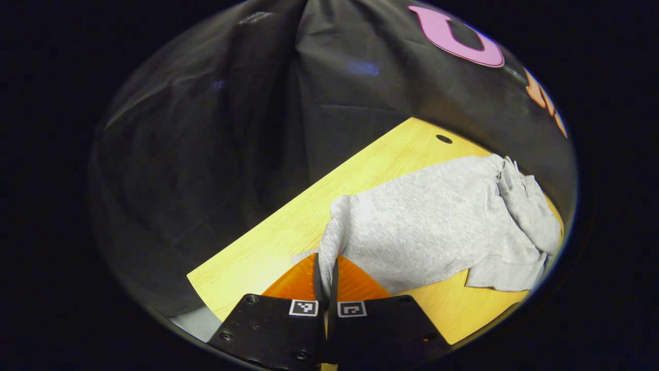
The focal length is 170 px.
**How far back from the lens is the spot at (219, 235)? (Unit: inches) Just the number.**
17.1

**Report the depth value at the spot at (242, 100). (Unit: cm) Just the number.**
31.7

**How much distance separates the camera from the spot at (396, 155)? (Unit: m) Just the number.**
0.301

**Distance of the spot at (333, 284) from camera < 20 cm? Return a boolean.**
True

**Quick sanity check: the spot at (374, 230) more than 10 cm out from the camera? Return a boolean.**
True

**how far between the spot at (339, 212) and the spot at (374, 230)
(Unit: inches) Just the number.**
1.6

